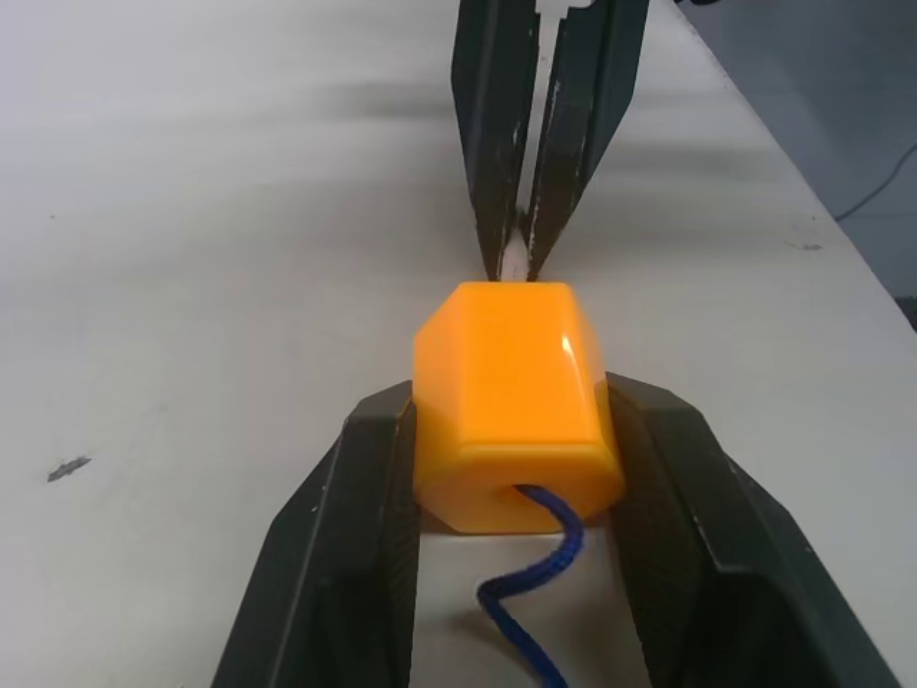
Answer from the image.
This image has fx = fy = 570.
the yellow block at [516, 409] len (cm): 4.0
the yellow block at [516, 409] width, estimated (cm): 2.8
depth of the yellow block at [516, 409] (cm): 7.6
